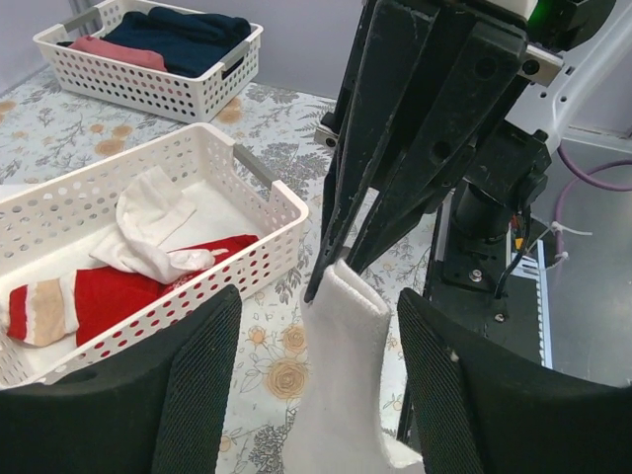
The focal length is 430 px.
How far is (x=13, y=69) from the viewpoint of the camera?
2.385 ft

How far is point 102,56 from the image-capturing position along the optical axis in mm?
633

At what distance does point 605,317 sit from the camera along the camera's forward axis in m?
0.45

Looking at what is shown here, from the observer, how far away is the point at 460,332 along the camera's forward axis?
10.3 centimetres

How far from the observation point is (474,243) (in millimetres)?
502

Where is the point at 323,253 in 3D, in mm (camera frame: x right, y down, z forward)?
(3, 7, 174)

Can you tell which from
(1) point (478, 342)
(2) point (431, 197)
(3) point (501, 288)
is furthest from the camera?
(3) point (501, 288)

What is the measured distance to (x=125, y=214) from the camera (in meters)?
0.50

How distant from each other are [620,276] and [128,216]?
1.920 ft

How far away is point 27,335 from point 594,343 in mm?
564

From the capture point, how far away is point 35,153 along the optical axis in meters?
0.60

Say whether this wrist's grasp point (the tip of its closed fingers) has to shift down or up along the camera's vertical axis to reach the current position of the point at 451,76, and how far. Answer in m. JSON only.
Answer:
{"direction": "up", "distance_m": 0.077}

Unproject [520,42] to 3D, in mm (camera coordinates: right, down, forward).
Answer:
(70, -67, 143)

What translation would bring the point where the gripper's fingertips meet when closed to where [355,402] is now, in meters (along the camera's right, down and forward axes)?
(0.014, 0.045, 0.016)

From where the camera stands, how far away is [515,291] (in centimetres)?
46.7

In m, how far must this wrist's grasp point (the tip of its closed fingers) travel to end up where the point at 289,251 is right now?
0.30

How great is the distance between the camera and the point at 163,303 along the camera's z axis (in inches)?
13.95

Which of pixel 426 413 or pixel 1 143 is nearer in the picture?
pixel 426 413

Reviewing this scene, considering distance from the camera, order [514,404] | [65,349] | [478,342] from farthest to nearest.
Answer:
[65,349]
[478,342]
[514,404]

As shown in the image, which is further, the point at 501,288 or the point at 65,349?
the point at 501,288

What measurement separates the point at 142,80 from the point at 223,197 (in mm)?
233

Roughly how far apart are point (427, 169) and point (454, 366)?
9.7 cm

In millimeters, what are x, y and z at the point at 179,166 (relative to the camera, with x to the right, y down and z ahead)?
(-171, -88, 536)

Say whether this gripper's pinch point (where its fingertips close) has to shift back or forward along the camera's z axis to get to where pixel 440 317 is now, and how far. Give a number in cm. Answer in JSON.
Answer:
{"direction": "back", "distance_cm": 3.6}

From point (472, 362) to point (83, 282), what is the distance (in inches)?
17.76

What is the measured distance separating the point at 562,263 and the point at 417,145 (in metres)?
0.43

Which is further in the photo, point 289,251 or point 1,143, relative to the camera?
point 1,143
